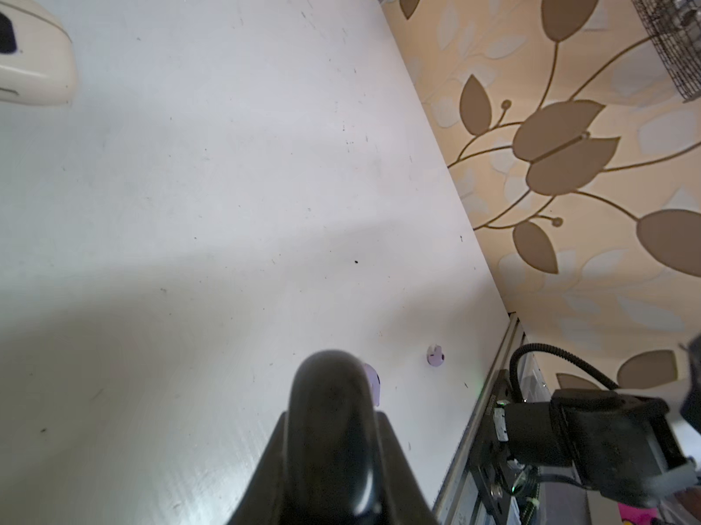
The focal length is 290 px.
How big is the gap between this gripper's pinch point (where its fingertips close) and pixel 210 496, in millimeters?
88

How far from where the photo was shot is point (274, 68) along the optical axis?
27.5cm

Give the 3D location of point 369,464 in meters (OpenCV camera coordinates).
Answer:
(0.004, 0.041, 0.064)

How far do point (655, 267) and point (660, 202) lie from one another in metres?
0.10

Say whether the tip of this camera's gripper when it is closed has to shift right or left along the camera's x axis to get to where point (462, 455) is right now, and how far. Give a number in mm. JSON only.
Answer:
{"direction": "right", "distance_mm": 119}

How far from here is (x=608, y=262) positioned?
0.55m

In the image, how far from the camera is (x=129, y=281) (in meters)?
0.13

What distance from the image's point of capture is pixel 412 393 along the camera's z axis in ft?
0.91

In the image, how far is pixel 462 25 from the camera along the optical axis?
60.6 cm

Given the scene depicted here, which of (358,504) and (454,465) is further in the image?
(454,465)

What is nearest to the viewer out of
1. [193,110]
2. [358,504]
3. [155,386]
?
[358,504]

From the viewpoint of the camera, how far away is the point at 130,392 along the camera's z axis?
122 mm

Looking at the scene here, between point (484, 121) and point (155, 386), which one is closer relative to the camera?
point (155, 386)

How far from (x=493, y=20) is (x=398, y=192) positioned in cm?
44.2

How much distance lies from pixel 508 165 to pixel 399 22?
1.287 feet

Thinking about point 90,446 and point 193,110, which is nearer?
point 90,446

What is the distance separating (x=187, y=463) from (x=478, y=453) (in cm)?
29.1

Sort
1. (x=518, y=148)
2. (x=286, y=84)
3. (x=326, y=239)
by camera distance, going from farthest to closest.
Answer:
1. (x=518, y=148)
2. (x=286, y=84)
3. (x=326, y=239)

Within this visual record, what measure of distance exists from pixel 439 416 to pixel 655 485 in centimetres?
17.7

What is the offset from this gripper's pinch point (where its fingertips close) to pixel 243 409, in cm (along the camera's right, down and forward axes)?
(-5.2, 2.4, 6.2)

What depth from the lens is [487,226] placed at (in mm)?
647

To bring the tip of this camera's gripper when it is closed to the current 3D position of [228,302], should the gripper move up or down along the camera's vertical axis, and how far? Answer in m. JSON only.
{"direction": "up", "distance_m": 0.029}

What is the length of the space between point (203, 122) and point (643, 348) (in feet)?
2.43

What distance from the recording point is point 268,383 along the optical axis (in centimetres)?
17.2

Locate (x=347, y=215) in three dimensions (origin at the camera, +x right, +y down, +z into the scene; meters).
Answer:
(-0.004, -0.043, 0.288)

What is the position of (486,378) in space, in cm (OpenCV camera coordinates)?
(18.4, 14.9, 41.4)

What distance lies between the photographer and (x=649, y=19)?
1.375ft
